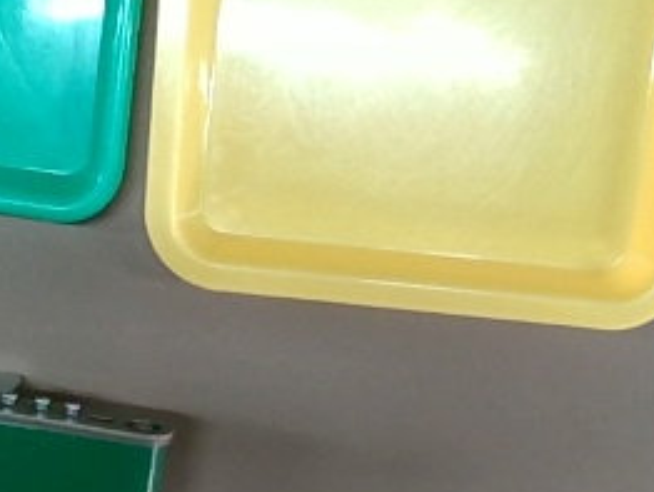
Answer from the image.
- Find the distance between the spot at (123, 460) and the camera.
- Roughly 43.2 cm
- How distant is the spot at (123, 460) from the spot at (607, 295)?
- Roughly 24.5 cm
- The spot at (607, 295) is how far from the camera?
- Roughly 47.5 cm
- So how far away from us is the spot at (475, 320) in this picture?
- Roughly 49.4 cm
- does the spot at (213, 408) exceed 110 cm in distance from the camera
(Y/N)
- N
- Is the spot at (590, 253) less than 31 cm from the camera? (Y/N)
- N
